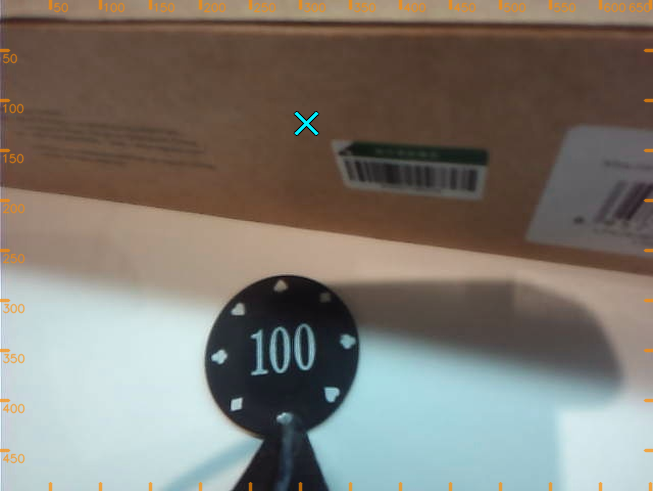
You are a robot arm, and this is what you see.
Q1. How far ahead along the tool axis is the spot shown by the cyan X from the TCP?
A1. About 2.2cm.

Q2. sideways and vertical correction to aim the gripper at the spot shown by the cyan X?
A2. Slide 0.4cm right and 5.6cm up.

